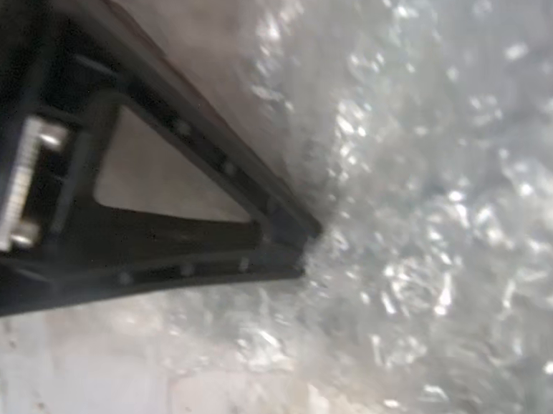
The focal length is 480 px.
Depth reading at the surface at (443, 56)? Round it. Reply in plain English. It's about 11 centimeters away.
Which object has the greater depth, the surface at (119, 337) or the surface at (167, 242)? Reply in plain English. The surface at (119, 337) is further.
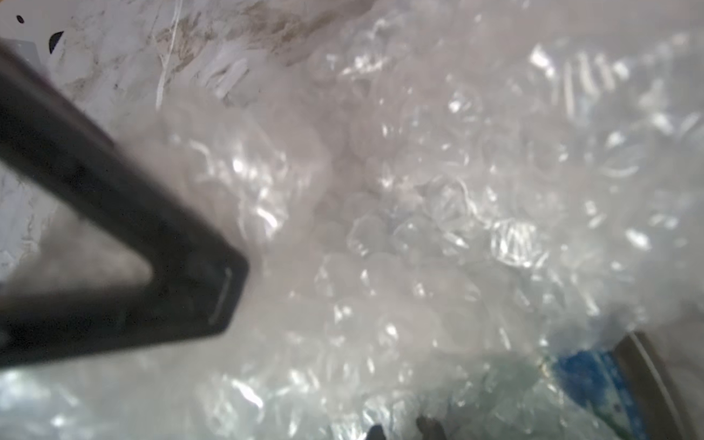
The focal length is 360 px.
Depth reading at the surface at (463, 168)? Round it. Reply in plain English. It's about 11 centimeters away.
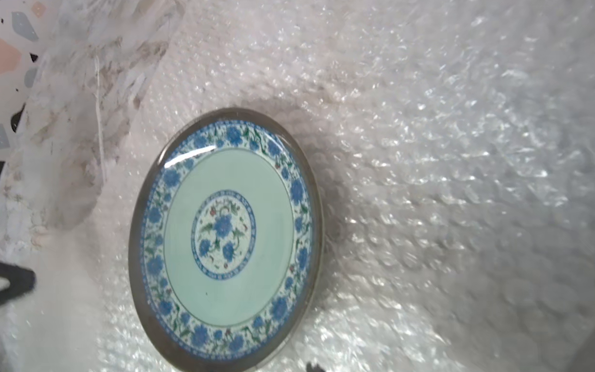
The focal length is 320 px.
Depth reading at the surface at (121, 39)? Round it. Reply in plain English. It's about 32 centimeters away.
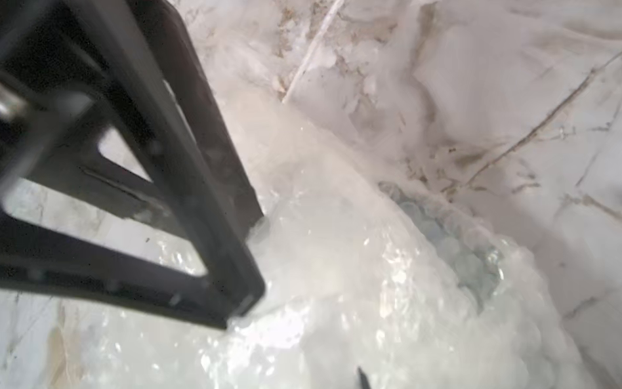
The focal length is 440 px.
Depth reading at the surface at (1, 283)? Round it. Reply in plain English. It's about 9 centimeters away.
